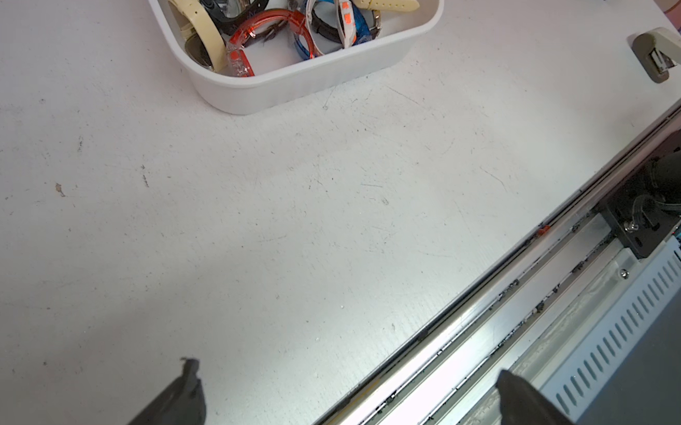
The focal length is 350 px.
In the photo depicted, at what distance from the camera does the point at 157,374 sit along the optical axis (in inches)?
9.58

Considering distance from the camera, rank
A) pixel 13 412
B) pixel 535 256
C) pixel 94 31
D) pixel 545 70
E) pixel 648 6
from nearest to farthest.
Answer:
pixel 13 412, pixel 94 31, pixel 535 256, pixel 545 70, pixel 648 6

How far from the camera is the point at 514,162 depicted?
364 millimetres

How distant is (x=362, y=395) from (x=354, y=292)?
2.84 inches

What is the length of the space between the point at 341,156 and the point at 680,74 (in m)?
0.522

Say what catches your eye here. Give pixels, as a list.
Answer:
- storage box (294, 83)

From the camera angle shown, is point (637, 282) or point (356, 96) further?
point (637, 282)

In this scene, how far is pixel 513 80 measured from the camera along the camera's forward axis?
0.394 metres

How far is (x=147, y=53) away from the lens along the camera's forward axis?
0.975 ft

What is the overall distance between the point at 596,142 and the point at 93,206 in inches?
20.02

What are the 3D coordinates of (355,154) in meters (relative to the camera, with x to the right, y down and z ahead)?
(0.014, -0.051, 0.321)

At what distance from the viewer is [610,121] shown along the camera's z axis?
0.416 meters

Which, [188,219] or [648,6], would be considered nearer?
[188,219]

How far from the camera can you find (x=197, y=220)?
0.897 feet

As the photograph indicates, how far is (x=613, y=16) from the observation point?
0.472m

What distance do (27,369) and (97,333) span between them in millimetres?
41

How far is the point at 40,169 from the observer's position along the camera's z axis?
25.6cm

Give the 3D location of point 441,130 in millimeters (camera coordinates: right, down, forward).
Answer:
(103, -79, 351)
